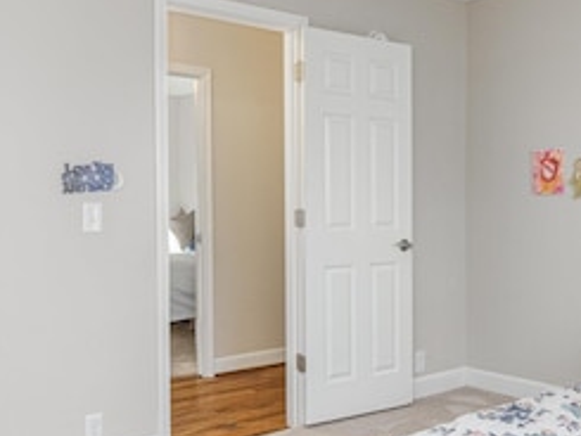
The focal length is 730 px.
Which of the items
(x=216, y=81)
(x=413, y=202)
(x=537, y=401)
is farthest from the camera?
(x=216, y=81)

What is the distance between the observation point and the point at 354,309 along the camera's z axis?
4.04m

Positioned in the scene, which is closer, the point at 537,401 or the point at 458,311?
the point at 537,401

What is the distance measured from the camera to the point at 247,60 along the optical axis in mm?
5280

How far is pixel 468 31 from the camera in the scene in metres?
4.63

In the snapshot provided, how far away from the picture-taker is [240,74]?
5261 millimetres

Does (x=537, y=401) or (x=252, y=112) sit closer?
(x=537, y=401)

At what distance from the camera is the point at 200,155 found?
17.0ft

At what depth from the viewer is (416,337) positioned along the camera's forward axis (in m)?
4.43

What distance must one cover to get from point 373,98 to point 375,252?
34.5 inches

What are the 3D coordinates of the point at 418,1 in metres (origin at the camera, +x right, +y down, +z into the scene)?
(0.80, -1.34, 4.40)

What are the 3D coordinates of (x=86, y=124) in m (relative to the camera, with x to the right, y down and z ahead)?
(-0.86, -0.41, 3.20)

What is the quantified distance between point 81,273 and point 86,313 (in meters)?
0.18

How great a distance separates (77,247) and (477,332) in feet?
8.60

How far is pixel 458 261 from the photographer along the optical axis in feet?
15.2

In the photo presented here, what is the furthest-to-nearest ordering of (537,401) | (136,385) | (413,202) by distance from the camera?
1. (413,202)
2. (136,385)
3. (537,401)

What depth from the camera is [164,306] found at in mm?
3421

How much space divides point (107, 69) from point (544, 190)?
98.7 inches

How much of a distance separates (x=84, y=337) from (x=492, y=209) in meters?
2.56

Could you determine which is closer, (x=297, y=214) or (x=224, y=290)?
(x=297, y=214)

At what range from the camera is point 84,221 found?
126 inches

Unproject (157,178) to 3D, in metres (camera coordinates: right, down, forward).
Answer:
(-0.59, -0.18, 3.37)

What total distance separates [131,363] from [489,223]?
2362 millimetres
